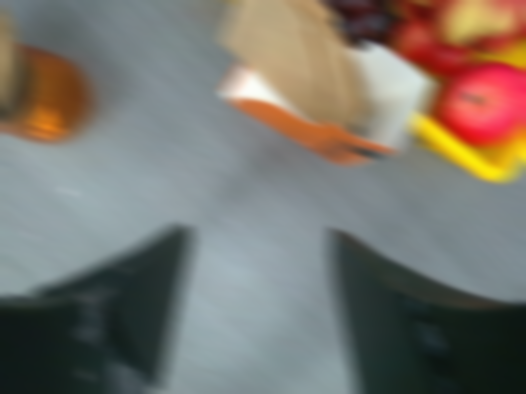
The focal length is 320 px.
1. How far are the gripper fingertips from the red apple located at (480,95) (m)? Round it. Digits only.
0.25
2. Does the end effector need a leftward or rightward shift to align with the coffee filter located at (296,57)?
right
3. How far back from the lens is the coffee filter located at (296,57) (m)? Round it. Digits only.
0.25
